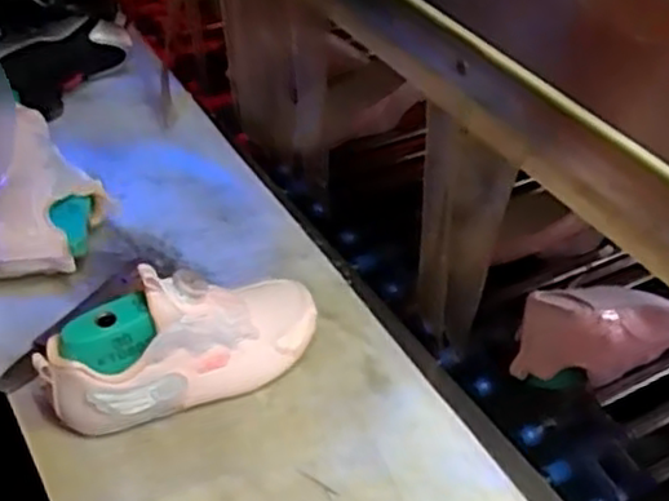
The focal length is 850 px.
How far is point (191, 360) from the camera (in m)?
0.565
